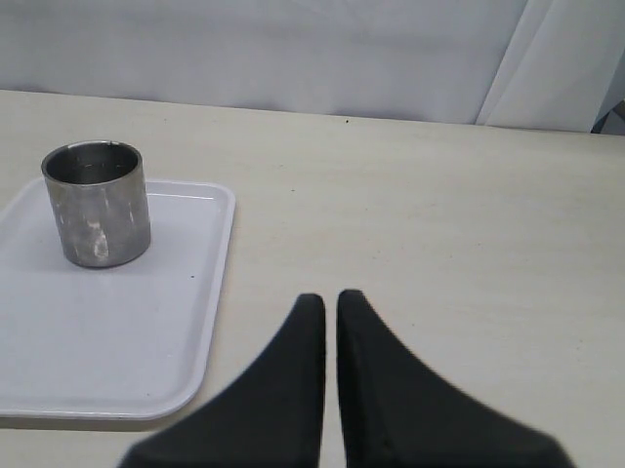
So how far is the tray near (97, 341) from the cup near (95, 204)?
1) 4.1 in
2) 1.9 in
1
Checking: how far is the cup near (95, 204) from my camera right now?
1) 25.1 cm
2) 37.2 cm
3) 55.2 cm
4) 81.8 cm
2
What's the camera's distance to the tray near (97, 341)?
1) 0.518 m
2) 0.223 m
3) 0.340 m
3
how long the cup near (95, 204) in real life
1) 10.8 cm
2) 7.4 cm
1
